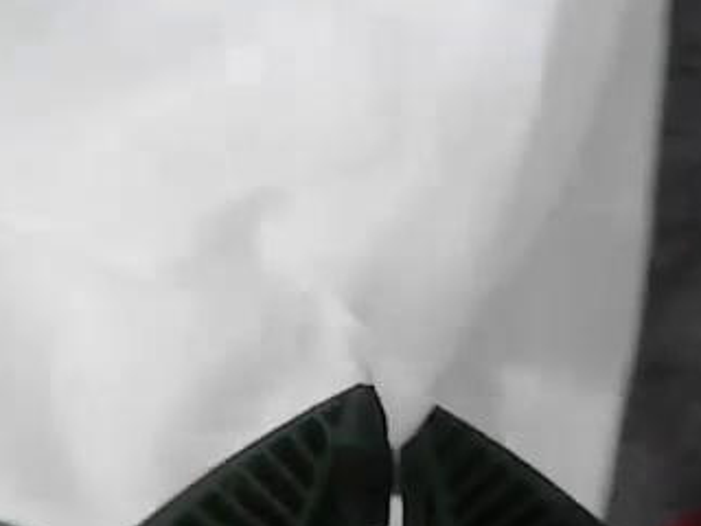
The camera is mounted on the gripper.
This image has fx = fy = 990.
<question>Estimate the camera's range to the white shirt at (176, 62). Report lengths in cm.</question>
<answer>12.5 cm</answer>
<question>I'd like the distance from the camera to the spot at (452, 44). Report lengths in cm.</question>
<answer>11.6 cm</answer>
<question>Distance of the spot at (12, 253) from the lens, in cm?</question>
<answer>14.2 cm</answer>
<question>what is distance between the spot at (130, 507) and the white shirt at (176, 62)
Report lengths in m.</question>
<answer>0.070 m</answer>
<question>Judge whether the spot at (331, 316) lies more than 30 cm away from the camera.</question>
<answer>nope</answer>
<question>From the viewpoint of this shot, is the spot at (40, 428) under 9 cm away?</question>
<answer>nope</answer>
